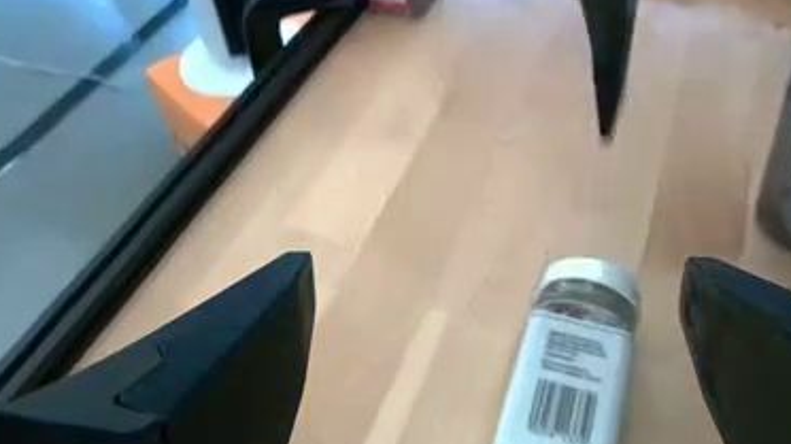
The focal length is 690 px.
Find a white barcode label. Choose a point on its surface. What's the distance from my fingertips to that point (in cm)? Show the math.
Where the fingertips would meet: at (482, 288), depth: about 11.0 cm
White barcode label: at (556, 436), depth: about 24.6 cm
Forward = object depth - fingertip depth = 24.6 - 11.0 = 13.6 cm
Right of the fingertips: about 3.9 cm
Down from the fingertips: about 7.7 cm
Total distance = sqrt(forward^2 + right^2 + down^2) = sqrt(13.6^2 + 3.9^2 + 7.7^2) = 16.1 cm
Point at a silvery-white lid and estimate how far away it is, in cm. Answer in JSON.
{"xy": [585, 268], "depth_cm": 29.8}
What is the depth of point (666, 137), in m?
0.418
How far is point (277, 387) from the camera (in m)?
0.087
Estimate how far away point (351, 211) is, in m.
0.389
